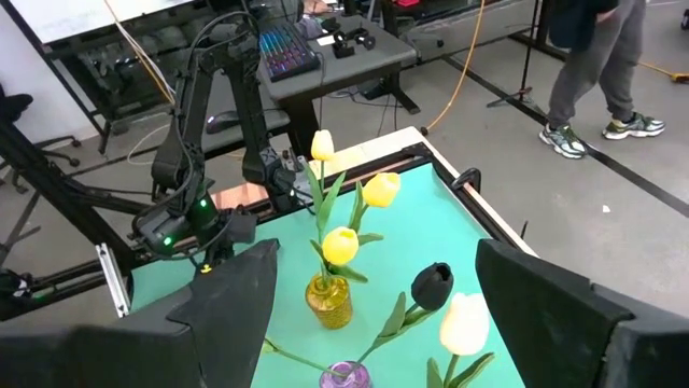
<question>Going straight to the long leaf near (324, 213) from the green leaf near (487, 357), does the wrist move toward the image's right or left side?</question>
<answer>left</answer>
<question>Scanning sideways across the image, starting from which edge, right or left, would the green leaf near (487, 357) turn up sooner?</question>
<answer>right</answer>
